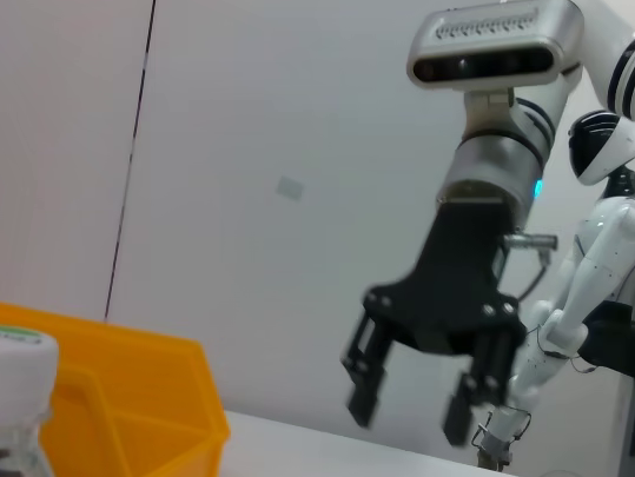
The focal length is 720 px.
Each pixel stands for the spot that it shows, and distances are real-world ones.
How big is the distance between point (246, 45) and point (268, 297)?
293 mm

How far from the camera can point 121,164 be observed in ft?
2.79

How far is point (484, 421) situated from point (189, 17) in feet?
5.46

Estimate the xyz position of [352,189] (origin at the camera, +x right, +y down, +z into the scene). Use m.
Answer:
(0.040, -0.057, 0.818)

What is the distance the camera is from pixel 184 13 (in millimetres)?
846

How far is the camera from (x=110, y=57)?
0.79 meters

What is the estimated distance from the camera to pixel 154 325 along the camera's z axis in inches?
33.51

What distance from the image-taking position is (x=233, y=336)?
2.738 ft

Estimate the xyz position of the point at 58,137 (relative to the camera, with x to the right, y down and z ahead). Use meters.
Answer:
(-0.257, -0.101, 0.725)

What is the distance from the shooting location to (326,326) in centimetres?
81.7

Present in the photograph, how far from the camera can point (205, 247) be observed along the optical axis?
2.772 ft

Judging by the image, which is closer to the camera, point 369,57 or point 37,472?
point 37,472

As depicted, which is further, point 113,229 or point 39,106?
point 113,229

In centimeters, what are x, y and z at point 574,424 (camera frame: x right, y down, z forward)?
(80.4, 58.4, 224.4)

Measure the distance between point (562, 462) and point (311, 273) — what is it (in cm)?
175.1

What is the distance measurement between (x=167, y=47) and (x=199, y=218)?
20.3cm

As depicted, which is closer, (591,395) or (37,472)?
(37,472)

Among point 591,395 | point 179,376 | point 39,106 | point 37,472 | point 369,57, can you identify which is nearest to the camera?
point 37,472

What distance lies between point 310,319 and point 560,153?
164.6 centimetres

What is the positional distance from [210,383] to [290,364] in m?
0.30

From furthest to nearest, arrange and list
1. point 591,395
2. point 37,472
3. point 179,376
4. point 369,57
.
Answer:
1. point 591,395
2. point 369,57
3. point 179,376
4. point 37,472

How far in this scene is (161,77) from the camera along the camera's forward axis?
85.3 centimetres

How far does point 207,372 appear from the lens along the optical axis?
0.53 meters
